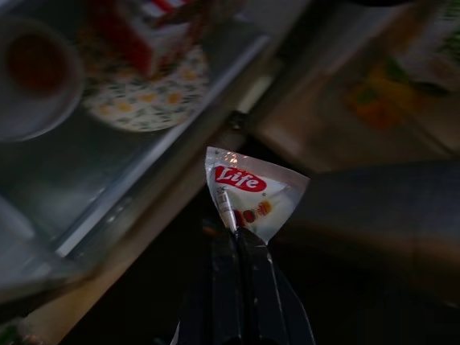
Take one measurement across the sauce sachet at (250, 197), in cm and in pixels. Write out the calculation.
True span ≈ 3.7 cm
Edges: (207, 183), (293, 211)
Span in pixels = √((293 - 207)² + (211 - 183)²) = 90 px
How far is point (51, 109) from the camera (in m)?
0.324
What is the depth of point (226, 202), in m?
0.119
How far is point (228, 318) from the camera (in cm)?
7.1
